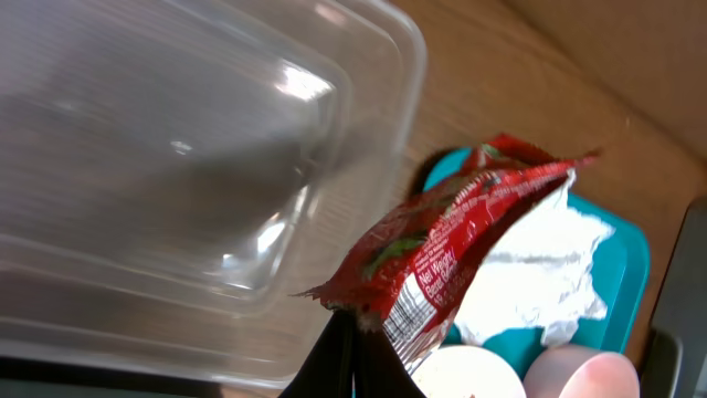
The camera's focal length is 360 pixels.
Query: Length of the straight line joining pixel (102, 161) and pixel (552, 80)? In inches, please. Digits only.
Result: 14.8
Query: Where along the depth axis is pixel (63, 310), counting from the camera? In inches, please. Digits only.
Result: 8.5
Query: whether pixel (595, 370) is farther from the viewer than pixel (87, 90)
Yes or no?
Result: Yes.
